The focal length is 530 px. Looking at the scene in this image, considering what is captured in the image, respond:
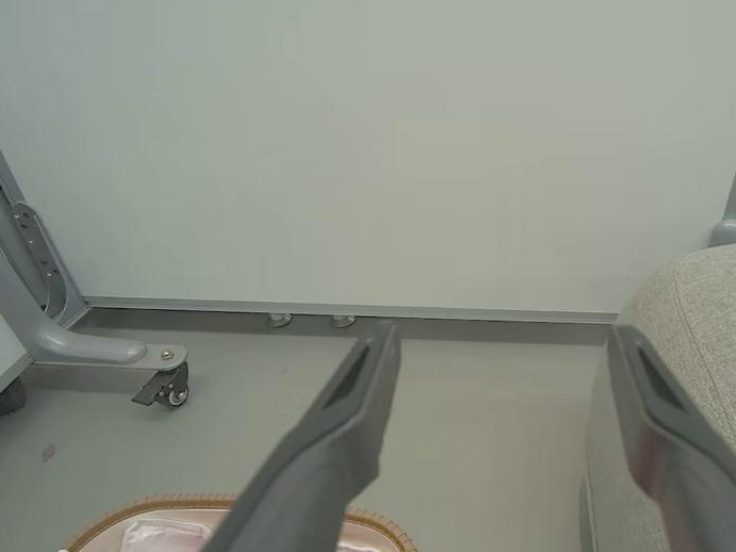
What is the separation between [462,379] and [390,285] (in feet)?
0.58

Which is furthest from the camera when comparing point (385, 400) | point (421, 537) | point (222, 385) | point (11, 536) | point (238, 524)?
point (222, 385)

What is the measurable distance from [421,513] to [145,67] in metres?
0.61

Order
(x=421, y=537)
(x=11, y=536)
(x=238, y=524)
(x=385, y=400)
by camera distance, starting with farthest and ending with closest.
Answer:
1. (x=11, y=536)
2. (x=421, y=537)
3. (x=385, y=400)
4. (x=238, y=524)

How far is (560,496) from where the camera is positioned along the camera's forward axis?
1.864 feet

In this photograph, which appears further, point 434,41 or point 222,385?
point 222,385

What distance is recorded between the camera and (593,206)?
0.64 meters

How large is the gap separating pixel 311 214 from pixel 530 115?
1.055 ft

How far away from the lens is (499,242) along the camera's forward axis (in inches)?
27.56

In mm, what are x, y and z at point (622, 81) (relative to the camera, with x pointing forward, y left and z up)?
(554, -287, 224)

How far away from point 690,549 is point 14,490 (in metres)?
0.84

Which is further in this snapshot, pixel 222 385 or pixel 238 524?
pixel 222 385

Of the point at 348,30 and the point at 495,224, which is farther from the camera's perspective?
the point at 495,224

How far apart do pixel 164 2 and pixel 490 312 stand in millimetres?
555

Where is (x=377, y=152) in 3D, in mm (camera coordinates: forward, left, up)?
(674, -14, 155)

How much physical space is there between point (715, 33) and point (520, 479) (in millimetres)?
555

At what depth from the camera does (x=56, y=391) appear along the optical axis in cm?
86.8

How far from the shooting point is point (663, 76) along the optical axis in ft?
1.77

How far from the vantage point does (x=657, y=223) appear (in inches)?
24.66

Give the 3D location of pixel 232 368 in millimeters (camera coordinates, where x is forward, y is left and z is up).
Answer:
(852, 201, -142)

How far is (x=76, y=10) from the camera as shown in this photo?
2.188ft

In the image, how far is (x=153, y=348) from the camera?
0.80m

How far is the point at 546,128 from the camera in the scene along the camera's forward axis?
603 millimetres
